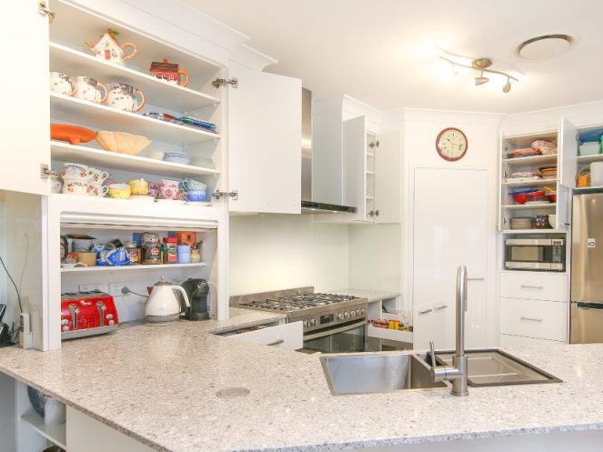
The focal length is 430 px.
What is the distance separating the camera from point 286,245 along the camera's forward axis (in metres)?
3.24

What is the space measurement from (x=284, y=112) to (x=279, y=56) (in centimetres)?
35

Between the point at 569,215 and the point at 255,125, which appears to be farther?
the point at 569,215

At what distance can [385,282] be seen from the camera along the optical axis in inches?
140

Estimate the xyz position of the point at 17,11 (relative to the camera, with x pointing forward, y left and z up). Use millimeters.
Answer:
(1556, 906, 692)

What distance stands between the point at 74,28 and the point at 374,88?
6.04ft

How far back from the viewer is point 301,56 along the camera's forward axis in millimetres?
2583

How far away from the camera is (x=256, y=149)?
2393 mm

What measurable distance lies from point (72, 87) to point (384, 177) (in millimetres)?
2375

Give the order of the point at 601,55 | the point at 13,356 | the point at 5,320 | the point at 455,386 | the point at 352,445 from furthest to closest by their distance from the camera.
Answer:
the point at 601,55, the point at 5,320, the point at 13,356, the point at 455,386, the point at 352,445

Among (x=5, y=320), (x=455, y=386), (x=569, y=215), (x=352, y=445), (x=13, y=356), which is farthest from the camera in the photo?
(x=569, y=215)

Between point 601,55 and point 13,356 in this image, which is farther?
point 601,55

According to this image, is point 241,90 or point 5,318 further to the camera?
point 241,90

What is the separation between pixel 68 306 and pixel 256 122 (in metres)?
1.26

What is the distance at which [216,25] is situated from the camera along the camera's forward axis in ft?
7.25

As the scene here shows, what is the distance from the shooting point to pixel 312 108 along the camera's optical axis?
3.42 m

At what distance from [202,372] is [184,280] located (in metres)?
1.09

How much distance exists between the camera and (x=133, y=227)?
2017mm

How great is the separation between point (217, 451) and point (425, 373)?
2.50 ft

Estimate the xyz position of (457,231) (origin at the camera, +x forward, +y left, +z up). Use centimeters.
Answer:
(345, -133, -5)

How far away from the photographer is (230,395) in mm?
1143

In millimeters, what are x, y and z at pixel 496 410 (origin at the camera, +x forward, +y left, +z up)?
(962, -475, -450)

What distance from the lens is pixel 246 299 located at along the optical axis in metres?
2.84
